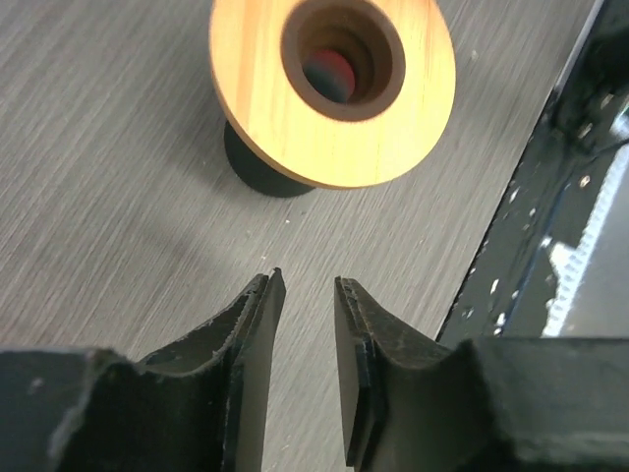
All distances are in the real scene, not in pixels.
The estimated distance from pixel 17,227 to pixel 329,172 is 8.8 inches.
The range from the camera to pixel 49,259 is 10.2 inches.
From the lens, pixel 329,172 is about 6.7 inches away.
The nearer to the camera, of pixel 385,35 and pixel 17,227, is pixel 385,35.
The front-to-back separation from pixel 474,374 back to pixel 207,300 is 10.1 inches.
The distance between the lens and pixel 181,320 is 11.2 inches.
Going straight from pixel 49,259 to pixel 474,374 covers 11.7 inches.
